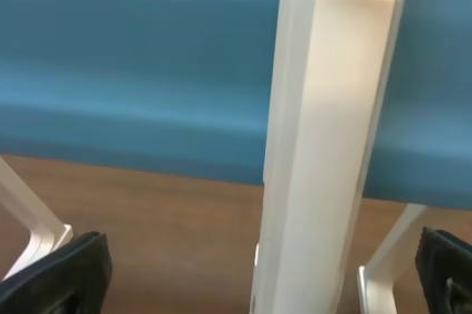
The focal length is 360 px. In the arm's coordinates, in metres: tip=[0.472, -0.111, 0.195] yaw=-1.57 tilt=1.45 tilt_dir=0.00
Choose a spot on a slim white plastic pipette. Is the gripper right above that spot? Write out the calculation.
Slim white plastic pipette: pixel (328, 144)
Going straight down, the gripper lands at: (266, 235)
Offset right in the picture ~ 0.011 m
Offset up in the picture ~ -0.005 m, ignoring height (the point only appears above the landing spot because of the viewpoint)
Picture right, in the arm's axes = (cos(yaw), sin(yaw)) = (cos(-1.57), sin(-1.57)) = (0.001, -1.000)
Picture up, in the arm's axes = (-sin(yaw), cos(yaw)) = (1.000, 0.001)
Move = offset right * picture right + offset up * picture up = 0.011 * (0.001, -1.000) + (-0.005) * (1.000, 0.001) = (-0.005, -0.011) m
New position = tip + move = (0.472, -0.111) + (-0.005, -0.011) = (0.467, -0.122) m
Distance to move = sqrt((-0.005)**2 + (-0.011)**2) = 0.012 m
Lined up (within 0.02 m)? 0.012 < 0.02, so yes
